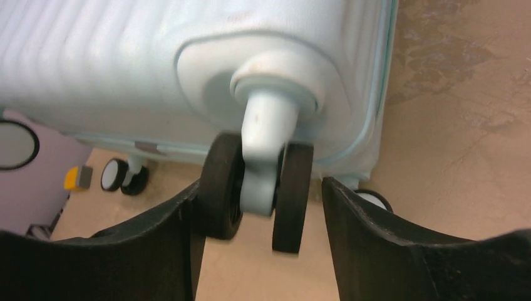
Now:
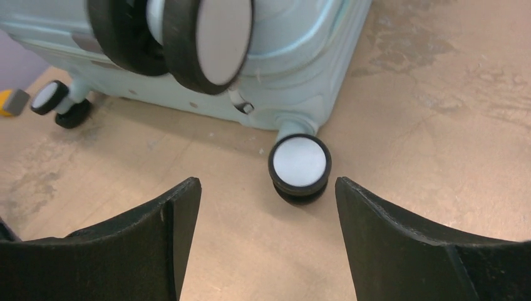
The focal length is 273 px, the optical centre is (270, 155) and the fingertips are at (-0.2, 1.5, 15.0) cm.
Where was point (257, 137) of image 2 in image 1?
[311, 183]
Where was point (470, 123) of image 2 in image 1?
[526, 138]
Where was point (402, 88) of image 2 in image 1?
[444, 109]
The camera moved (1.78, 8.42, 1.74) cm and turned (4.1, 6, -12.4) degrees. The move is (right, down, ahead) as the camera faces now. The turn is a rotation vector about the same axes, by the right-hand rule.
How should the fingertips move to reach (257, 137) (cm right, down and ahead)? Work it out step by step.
In image 1: (311, 183)
Lens distortion: small
Without the rotation = (311, 183) rotated by (-4.1, -6, 12.4) degrees = (274, 208)
Shift in y = 208 - 137 = 71 px
Pixels from centre = 208 - 155 = 53 px
Depth = (focal length * move down - pixels from centre * move ahead) / shift = (273 * 8.42 - 53 * 1.74) / 71 = (2298.66 - 92.22) / 71 = 2206.44 / 71 = 31.1 cm
Right of the camera = (x - centre x) * depth / focal length = (257 - 270) * 31.1 / 273 = -1.5 cm
Down from the camera = (y - centre y) * depth / focal length = (137 - 155) * 31.1 / 273 = -2.1 cm
From the fingertips = (right, down, depth) - fingertips = (-1.5, -2.1, 31.1) - (-0.2, 1.5, 15.0) = (-1.3, -3.6, 16.1) cm
Between the fingers? no
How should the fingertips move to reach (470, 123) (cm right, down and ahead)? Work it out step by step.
In image 1: (526, 138)
Lens distortion: small
Without the rotation = (526, 138) rotated by (-4.1, -6, 12.4) degrees = (474, 206)
Shift in y = 206 - 123 = 83 px
Pixels from centre = 206 - 155 = 51 px
Depth = (focal length * move down - pixels from centre * move ahead) / shift = (273 * 8.42 - 51 * 1.74) / 83 = (2298.66 - 88.74) / 83 = 2209.92 / 83 = 26.6 cm
Right of the camera ~ 19.8 cm
Down from the camera ~ -3.2 cm
From the fingertips = (right, down, depth) - fingertips = (19.8, -3.2, 26.6) - (-0.2, 1.5, 15.0) = (20.0, -4.7, 11.6) cm
Between the fingers? no
